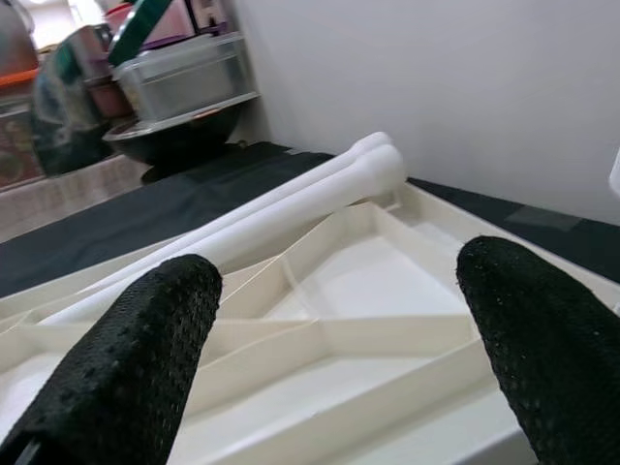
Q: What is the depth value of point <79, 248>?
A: 563 millimetres
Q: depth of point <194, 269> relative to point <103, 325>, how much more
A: 21 millimetres
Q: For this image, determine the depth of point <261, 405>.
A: 231 millimetres
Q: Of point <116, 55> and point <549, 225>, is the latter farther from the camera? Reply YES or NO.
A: NO
